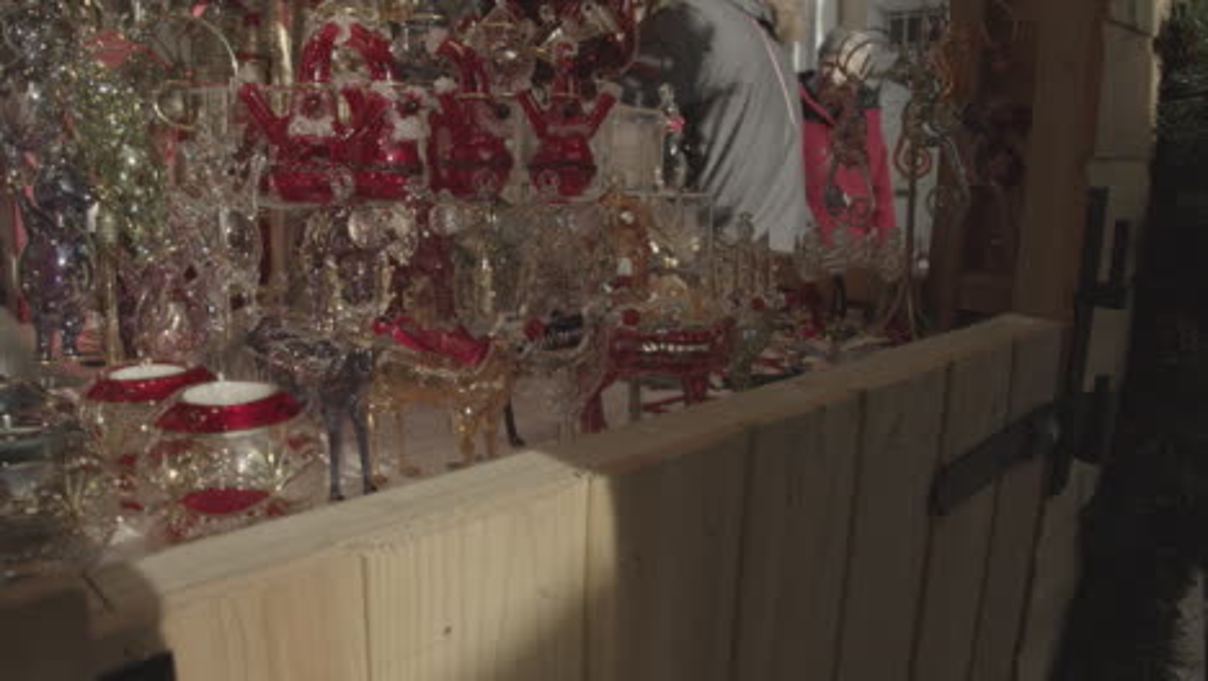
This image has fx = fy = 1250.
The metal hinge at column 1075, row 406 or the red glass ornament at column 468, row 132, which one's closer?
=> The red glass ornament.
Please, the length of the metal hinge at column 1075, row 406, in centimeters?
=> 27.7 centimetres.
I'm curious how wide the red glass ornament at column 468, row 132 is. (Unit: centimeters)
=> 5.0 centimetres.
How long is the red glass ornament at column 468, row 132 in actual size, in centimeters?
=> 10.2 centimetres.
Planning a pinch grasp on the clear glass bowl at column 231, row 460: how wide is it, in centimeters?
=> 9.7 centimetres.
